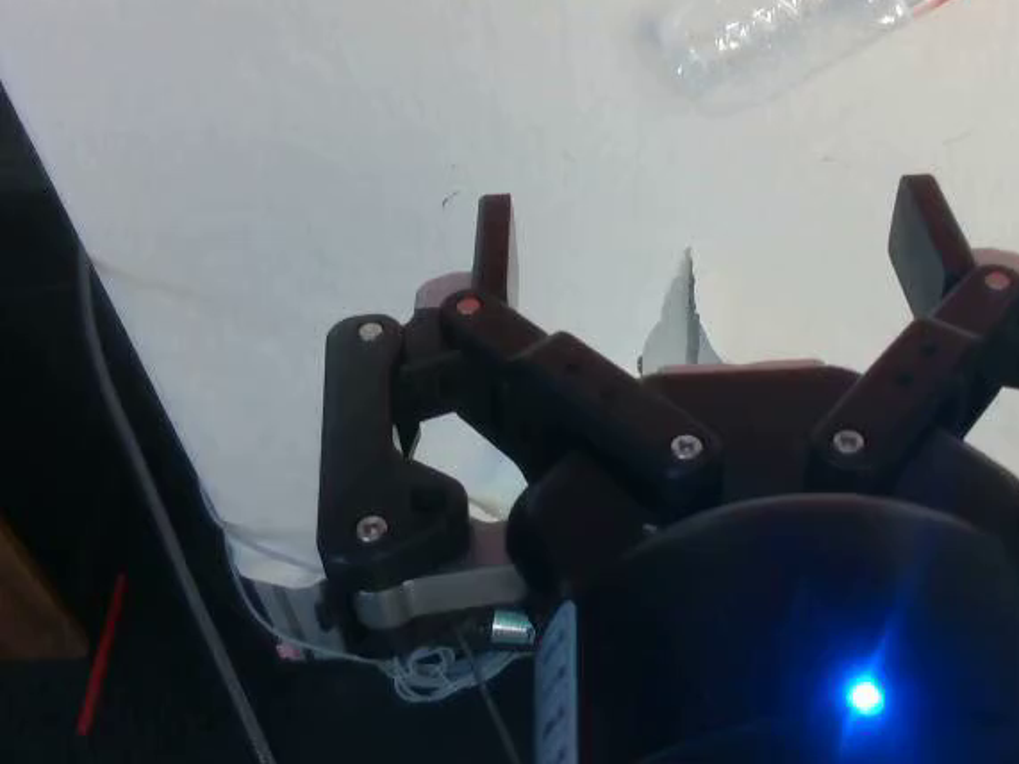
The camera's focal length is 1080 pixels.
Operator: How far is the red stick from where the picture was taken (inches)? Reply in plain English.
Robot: Depth: 43 inches.
